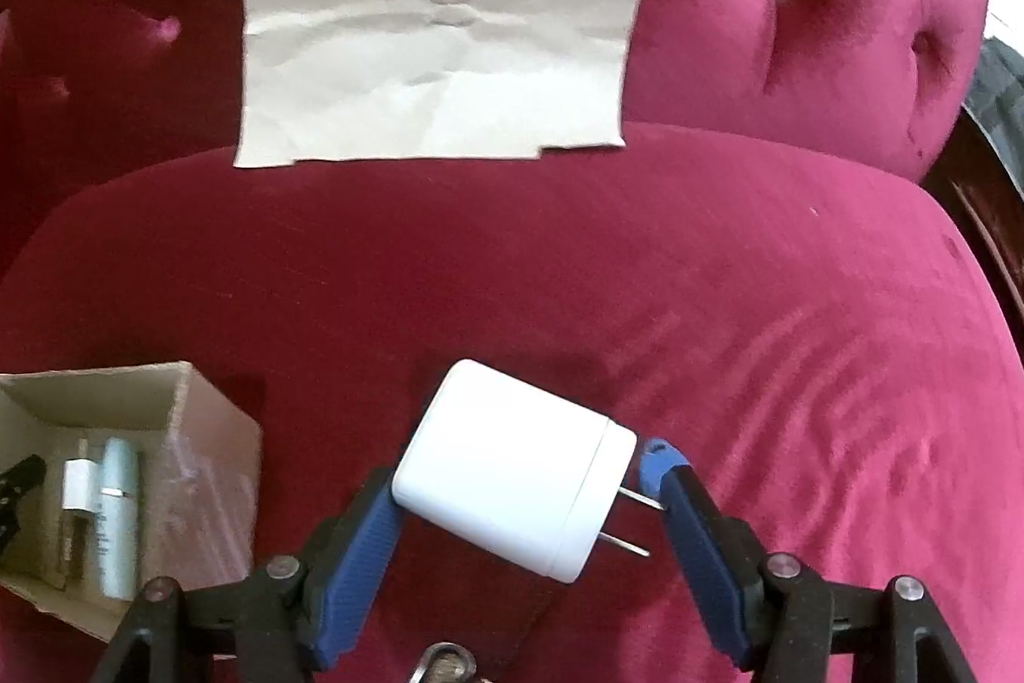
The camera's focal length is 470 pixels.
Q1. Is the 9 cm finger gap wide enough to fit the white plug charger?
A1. yes

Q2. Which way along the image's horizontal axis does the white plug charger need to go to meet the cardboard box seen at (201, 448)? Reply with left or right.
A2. left

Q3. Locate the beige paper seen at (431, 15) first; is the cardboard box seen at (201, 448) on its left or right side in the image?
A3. left

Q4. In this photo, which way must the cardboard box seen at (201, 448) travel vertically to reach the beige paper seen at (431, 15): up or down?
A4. up

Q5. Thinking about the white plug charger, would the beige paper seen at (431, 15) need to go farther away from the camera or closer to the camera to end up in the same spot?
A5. closer

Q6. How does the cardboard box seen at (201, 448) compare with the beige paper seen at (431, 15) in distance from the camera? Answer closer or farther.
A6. closer

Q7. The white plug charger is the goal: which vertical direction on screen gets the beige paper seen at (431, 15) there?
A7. down

